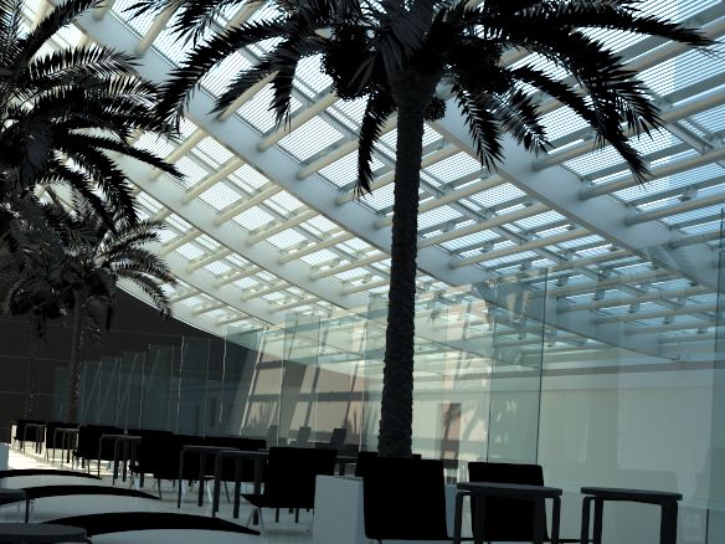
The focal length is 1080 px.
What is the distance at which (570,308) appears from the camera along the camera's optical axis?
30.9 ft

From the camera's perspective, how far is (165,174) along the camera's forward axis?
90.0 ft

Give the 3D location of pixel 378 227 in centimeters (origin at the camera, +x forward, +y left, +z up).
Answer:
(2261, -32, 88)

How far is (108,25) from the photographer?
21.0m

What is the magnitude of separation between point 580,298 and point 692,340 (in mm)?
1521

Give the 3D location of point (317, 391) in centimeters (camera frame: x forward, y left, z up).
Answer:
(1480, 62, -165)

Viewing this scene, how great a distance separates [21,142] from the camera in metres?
13.8

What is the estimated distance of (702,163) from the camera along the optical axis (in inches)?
587

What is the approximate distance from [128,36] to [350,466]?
437 inches

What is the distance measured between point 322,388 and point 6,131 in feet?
16.9

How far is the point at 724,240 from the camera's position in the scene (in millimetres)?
7043

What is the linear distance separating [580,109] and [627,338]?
9.64 feet

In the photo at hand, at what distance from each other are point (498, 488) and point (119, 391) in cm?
2233

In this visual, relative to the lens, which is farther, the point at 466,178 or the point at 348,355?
the point at 466,178

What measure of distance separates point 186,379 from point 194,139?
19.0ft

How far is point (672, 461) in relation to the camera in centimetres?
791

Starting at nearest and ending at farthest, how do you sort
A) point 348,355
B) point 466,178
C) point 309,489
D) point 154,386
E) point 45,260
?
point 309,489 → point 348,355 → point 466,178 → point 154,386 → point 45,260

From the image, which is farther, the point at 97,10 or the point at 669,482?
the point at 97,10

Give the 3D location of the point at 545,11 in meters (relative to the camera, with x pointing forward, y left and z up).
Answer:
(9.82, -1.61, 2.27)

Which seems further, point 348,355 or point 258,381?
point 258,381

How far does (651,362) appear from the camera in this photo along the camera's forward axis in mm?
8303

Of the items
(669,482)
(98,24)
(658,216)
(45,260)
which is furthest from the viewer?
(45,260)

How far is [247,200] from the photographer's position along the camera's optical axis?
82.6ft
